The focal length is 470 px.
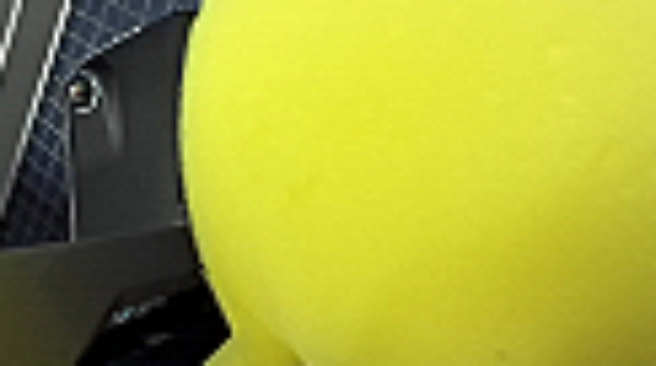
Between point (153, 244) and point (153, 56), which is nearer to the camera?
point (153, 244)

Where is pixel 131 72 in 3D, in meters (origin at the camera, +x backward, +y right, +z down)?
(-0.557, -0.243, -0.137)

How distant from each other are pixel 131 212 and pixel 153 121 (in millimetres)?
114

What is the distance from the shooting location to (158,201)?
1.737 ft

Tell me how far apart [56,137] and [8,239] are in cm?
31.0

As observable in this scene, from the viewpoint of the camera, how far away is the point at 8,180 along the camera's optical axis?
41.35 inches

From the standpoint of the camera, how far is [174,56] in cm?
53.3

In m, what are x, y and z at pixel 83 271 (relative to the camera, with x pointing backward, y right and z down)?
(-0.163, -0.090, 0.033)

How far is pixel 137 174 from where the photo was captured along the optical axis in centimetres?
54.7

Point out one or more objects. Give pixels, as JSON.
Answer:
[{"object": "sponge", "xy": [465, 164]}]

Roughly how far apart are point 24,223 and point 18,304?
1.093 meters

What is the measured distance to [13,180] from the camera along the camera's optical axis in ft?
3.420

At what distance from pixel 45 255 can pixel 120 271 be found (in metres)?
0.033

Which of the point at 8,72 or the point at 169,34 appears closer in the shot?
the point at 169,34

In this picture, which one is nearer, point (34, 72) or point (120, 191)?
point (120, 191)

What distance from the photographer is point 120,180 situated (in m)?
0.557

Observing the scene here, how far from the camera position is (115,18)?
91.0 centimetres

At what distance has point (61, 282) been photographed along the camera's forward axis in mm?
154
